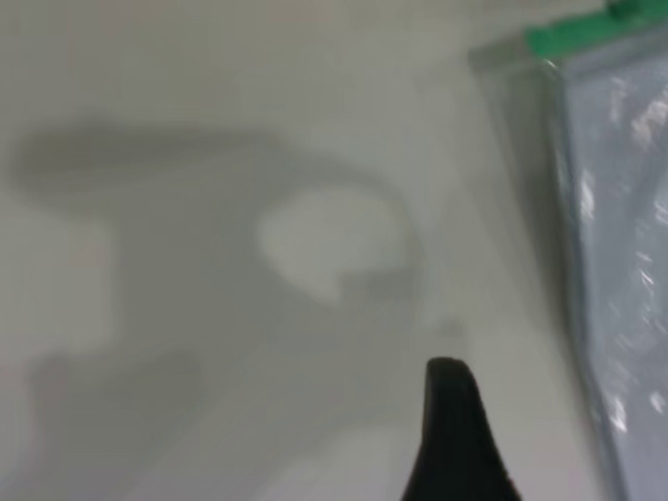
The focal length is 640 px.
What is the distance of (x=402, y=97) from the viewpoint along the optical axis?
0.802ft

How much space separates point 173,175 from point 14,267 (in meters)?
0.060

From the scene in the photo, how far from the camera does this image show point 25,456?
216 mm

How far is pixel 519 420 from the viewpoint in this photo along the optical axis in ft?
0.849

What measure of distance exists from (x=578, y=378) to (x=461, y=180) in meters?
0.094

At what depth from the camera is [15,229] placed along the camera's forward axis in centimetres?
21.4

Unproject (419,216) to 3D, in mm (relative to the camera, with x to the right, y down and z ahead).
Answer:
(30, -16, 247)

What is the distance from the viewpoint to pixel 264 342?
234 mm

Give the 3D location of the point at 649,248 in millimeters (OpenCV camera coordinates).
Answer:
(124, -4, 259)

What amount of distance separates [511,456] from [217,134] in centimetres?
17.0

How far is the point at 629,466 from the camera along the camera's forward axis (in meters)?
0.265

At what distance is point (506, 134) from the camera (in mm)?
254

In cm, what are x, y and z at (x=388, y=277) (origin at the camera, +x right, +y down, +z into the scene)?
(1.8, 0.7, 24.5)

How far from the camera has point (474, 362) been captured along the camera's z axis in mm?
253

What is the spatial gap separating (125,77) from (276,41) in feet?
0.178

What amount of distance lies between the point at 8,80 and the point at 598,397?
9.73 inches

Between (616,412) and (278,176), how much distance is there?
0.166 m

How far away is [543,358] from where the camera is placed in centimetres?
26.0
